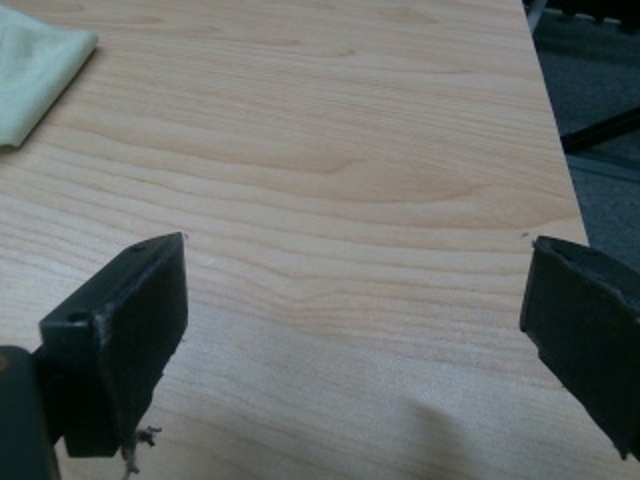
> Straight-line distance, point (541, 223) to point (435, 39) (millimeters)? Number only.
156
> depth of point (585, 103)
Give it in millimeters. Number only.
1336
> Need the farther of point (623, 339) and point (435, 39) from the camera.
point (435, 39)
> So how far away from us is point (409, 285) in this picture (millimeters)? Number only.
148
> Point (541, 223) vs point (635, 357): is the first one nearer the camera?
No.
